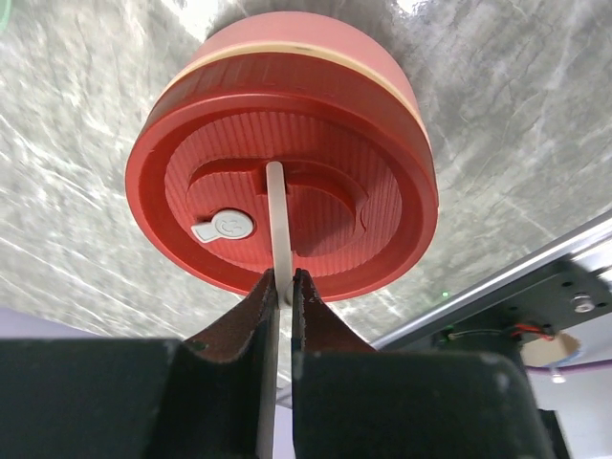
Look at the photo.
Of the point at [225, 339] and the point at [449, 131], the one nearer the lens is the point at [225, 339].
The point at [225, 339] and the point at [441, 261] are 21cm apart.
From the lens, the point at [441, 261] is about 25cm away.
